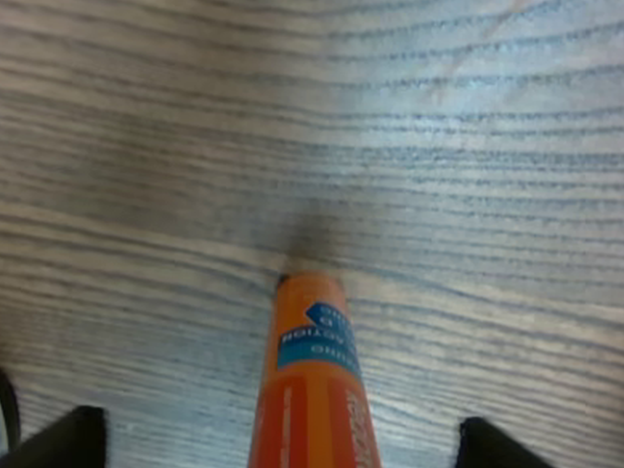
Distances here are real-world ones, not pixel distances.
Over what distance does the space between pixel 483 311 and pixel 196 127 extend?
0.402ft

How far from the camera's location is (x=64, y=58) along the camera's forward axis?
0.172 m

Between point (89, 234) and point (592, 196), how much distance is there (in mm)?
178

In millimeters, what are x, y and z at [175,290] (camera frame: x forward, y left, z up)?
(191, 51, -21)

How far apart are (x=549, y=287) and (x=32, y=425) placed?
210 millimetres

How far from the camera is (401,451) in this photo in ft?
0.682

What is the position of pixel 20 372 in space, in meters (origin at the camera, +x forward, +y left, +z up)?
(0.199, 0.117, -0.056)

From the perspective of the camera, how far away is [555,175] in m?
0.183

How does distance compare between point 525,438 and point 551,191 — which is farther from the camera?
point 525,438

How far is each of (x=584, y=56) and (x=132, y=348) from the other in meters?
0.188

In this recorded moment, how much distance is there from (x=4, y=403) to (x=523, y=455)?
0.634 ft

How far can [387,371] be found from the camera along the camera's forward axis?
20.0cm

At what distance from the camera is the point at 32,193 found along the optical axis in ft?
0.598

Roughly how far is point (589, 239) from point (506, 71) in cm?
6.6

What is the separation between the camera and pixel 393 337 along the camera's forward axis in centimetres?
19.6

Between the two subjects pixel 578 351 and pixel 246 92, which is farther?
pixel 578 351

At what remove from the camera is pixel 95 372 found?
0.199 meters

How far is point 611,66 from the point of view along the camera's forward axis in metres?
0.175

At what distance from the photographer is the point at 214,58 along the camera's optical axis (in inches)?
6.80

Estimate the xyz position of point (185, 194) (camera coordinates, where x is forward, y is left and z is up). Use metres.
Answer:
(0.183, 0.045, 0.014)
